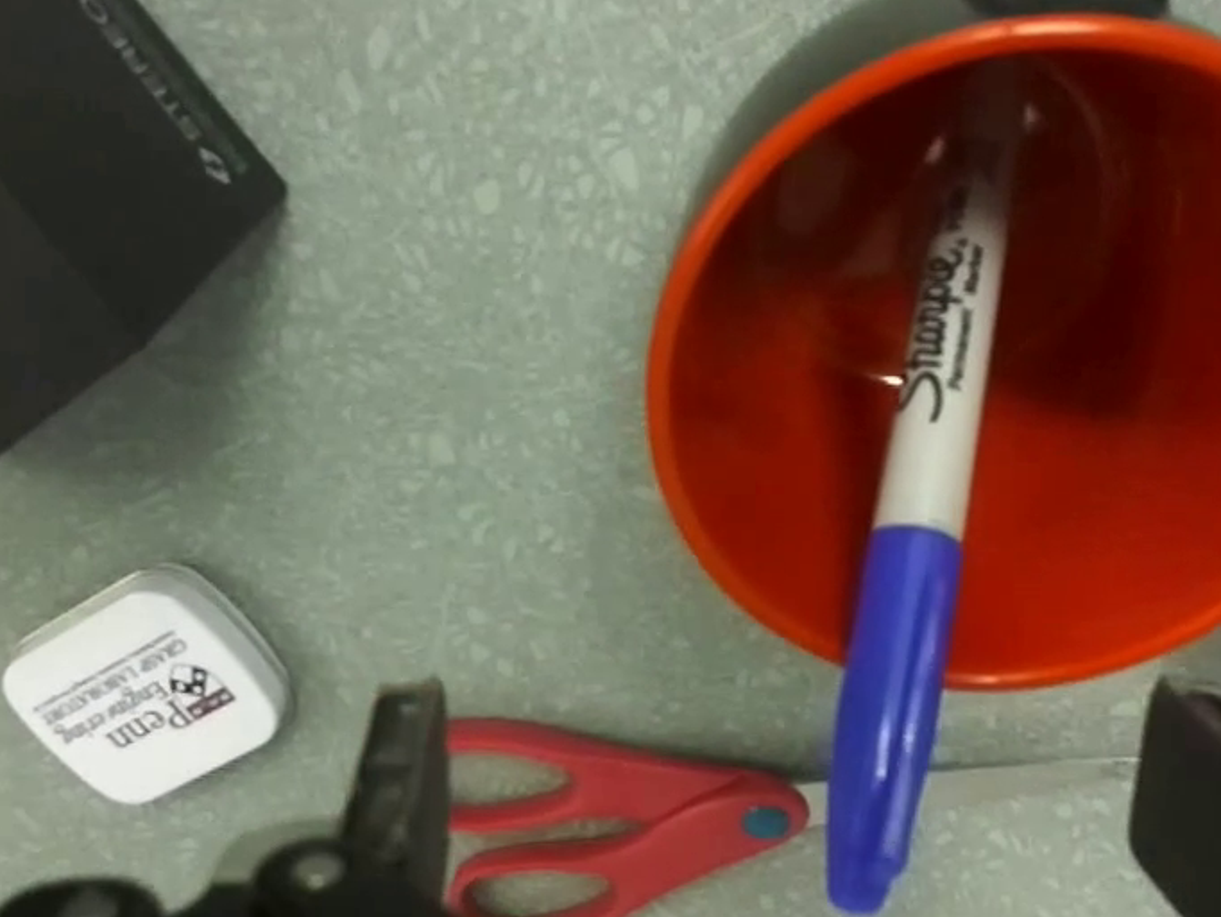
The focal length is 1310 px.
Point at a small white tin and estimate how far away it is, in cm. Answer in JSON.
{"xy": [149, 690], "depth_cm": 30.3}
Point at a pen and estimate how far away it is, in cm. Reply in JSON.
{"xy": [903, 694], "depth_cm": 17.0}
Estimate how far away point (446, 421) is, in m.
0.273
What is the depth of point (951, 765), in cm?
30.2
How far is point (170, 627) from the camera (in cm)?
29.3
